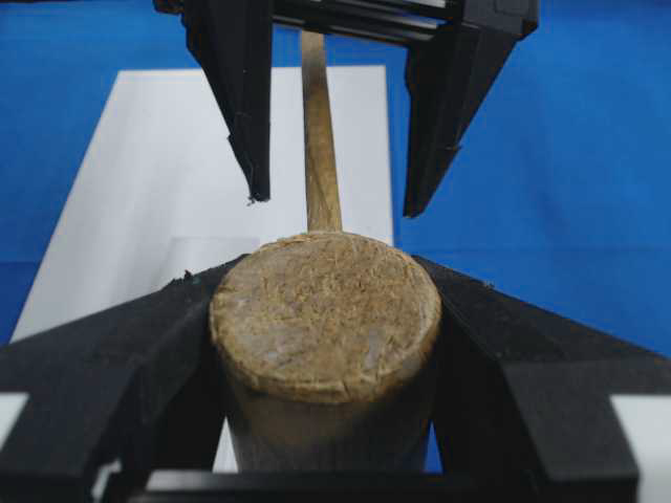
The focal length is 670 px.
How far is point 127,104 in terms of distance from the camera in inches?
21.55

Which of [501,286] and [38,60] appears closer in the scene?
[501,286]

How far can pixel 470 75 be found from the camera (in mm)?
204

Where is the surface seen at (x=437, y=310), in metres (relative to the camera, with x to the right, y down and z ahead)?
(0.020, 0.011, 0.117)

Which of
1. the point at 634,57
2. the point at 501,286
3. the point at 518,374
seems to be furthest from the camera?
the point at 634,57

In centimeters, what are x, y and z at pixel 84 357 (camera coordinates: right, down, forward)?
(-3.4, 1.6, 9.5)

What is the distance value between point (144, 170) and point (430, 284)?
0.399 m

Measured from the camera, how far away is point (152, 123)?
527mm

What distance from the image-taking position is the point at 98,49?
61.2cm

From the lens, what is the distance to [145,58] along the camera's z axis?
1.961ft

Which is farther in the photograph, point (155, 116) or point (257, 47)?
point (155, 116)

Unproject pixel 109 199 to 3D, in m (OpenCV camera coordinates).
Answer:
(-0.150, -0.034, 0.468)

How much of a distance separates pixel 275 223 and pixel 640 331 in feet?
0.753

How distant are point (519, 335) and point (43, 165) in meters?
0.473

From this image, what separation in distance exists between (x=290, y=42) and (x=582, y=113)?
0.259m

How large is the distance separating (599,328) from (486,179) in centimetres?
13.6

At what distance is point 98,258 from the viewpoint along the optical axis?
16.91 inches

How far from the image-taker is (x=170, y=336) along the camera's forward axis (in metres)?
0.105

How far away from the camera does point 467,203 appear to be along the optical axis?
451 mm

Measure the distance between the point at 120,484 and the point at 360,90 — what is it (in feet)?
1.592

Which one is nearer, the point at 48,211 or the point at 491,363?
the point at 491,363

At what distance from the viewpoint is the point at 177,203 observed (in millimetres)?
460

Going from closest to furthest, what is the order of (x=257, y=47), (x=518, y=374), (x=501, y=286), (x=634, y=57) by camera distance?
(x=518, y=374) → (x=257, y=47) → (x=501, y=286) → (x=634, y=57)
